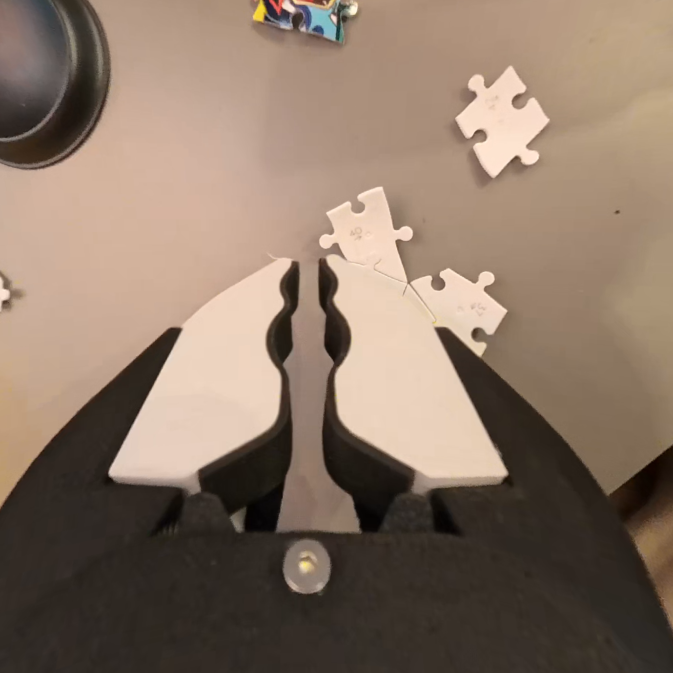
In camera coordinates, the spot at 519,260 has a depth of 159 millimeters.
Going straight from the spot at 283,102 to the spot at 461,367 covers 137 millimeters.
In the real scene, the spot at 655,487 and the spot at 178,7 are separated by 316 millimeters, point to point.
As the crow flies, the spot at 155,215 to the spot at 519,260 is 160 millimeters.
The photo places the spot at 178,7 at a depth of 153 millimeters.
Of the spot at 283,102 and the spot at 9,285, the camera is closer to the spot at 283,102.
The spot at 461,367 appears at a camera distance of 87 millimeters.
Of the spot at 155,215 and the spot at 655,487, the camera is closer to the spot at 155,215.
